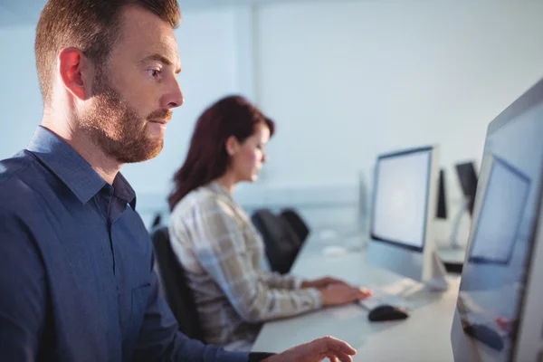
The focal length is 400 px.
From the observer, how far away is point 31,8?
85 centimetres

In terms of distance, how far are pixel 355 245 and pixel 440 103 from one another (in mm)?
1801

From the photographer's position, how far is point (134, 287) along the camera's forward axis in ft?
2.86

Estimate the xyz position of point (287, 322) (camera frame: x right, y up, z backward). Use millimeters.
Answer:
(45, -400, -1145)

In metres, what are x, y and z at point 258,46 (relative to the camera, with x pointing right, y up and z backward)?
(-0.12, 1.19, -3.59)

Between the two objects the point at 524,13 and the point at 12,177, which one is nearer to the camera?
the point at 12,177

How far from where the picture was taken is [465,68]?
3396 mm

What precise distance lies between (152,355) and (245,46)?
303 centimetres

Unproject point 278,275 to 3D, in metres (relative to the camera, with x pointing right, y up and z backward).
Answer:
(0.03, -0.37, -1.56)

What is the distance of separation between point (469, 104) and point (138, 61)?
128 inches

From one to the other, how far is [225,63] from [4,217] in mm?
3169

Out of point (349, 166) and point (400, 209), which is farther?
point (349, 166)

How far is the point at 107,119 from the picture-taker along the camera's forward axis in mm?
750

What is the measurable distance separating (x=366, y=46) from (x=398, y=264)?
2581 millimetres

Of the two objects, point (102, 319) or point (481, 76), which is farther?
point (481, 76)

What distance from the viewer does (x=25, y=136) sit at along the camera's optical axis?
2.92 feet

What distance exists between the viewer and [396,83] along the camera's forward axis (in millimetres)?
3461

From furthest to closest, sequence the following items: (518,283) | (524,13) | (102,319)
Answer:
(524,13), (102,319), (518,283)

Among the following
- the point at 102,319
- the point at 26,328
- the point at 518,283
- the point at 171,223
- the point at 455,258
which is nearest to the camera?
the point at 518,283

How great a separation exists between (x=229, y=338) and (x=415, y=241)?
66 centimetres

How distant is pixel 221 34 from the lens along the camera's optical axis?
356cm

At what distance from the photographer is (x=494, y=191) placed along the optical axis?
59 centimetres

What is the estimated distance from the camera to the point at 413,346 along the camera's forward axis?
0.91m
